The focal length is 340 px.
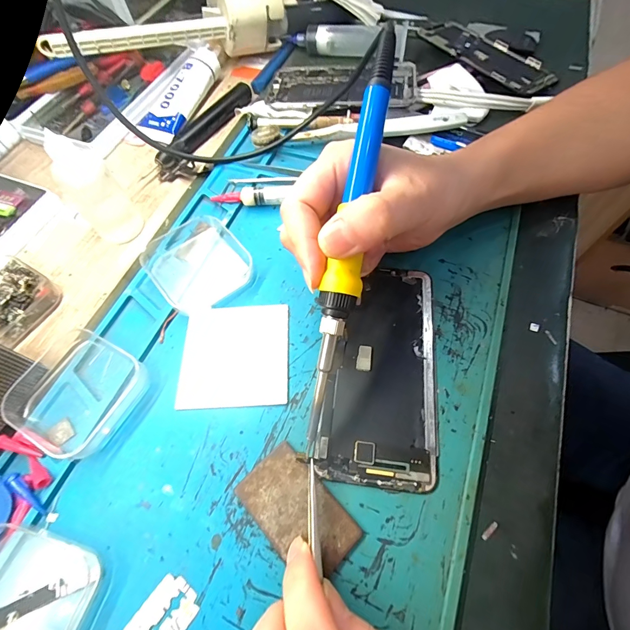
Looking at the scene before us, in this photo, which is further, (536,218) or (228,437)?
(536,218)

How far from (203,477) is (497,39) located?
1.580 feet

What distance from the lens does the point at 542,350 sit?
21.2 cm

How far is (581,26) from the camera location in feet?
1.20

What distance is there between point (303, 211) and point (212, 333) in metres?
0.10

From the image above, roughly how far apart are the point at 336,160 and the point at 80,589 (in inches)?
9.63

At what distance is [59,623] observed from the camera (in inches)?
6.26

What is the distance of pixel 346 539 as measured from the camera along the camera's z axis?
0.552 feet

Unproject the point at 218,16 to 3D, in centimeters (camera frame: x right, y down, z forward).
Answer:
(-9.6, -29.6, 33.9)

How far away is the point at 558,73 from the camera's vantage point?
34.0 centimetres

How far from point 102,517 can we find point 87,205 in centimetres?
19.8

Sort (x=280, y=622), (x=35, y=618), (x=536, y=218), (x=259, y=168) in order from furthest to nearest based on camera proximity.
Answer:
(x=259, y=168) → (x=536, y=218) → (x=35, y=618) → (x=280, y=622)

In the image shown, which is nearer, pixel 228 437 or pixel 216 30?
pixel 228 437

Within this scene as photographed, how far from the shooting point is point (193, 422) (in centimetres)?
20.0

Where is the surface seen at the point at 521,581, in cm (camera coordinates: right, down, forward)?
(9.7, 12.5, 16.0)

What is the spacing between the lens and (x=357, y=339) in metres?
0.22

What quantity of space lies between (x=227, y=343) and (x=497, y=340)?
17.2 cm

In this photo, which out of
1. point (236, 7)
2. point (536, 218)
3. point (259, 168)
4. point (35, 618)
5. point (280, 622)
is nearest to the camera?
point (280, 622)

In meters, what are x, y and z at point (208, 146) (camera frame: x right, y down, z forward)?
(-0.102, -0.161, 0.327)

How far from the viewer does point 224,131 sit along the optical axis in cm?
33.2

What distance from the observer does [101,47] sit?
1.011ft

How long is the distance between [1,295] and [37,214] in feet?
0.31

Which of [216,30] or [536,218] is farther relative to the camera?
[216,30]
